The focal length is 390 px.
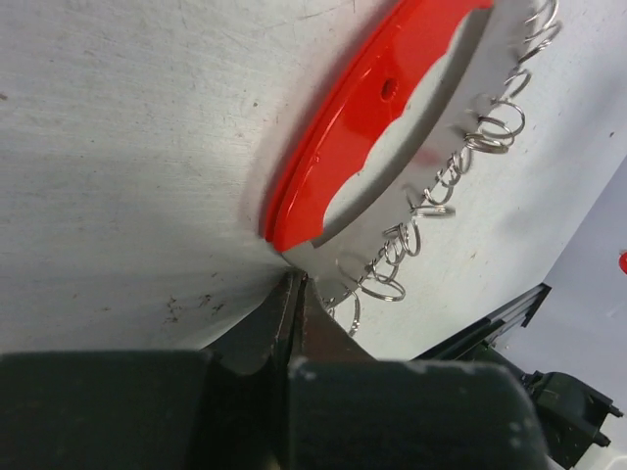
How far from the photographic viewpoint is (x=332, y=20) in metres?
0.103

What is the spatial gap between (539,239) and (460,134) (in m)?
0.325

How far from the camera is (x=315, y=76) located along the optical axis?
0.358 ft

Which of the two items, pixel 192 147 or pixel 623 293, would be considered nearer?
pixel 192 147

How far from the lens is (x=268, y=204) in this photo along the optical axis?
0.123 meters

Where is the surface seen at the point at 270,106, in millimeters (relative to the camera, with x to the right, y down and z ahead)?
(-11, -36, 104)

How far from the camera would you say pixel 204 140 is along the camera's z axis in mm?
96

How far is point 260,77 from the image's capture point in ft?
0.320

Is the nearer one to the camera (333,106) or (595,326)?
(333,106)

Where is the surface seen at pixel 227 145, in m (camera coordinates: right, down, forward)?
(-0.022, -0.025, 0.102)

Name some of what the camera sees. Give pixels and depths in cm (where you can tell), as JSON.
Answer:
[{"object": "keyring", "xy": [487, 144]}, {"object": "shiny metal plate", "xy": [393, 181], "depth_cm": 16.3}]

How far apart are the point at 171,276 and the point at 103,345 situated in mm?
27

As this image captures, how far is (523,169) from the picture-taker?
0.900 ft

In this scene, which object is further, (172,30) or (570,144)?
(570,144)

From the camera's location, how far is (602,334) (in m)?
0.645

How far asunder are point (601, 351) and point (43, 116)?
2.695 feet

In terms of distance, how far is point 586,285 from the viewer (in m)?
0.653

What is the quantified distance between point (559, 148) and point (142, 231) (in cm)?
33.1
